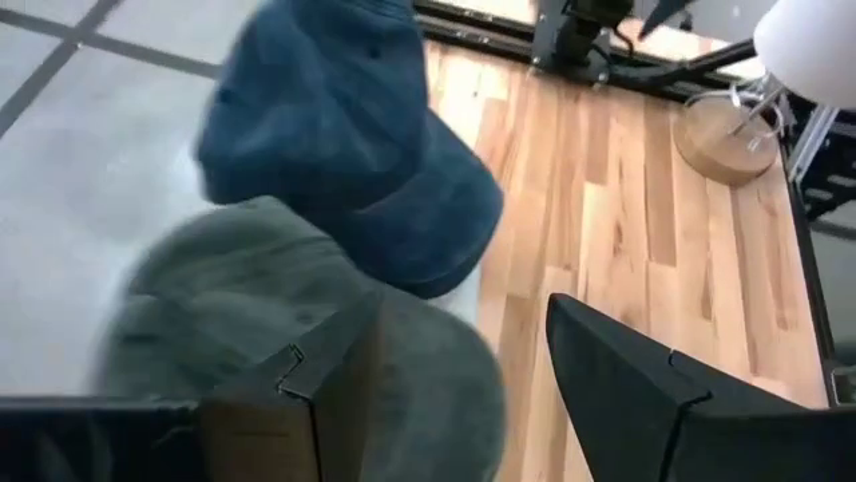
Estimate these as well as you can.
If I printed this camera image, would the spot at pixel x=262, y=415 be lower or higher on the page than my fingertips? lower
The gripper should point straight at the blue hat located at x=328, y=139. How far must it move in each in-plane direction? 7 centimetres left and 3 centimetres up
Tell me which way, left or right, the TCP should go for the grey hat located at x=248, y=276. left
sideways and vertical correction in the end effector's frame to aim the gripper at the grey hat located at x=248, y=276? 10 centimetres left and 3 centimetres down
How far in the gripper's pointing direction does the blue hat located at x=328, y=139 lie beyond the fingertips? approximately 16 centimetres
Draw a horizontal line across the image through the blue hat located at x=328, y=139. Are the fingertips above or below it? below
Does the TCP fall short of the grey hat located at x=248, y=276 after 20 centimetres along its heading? no
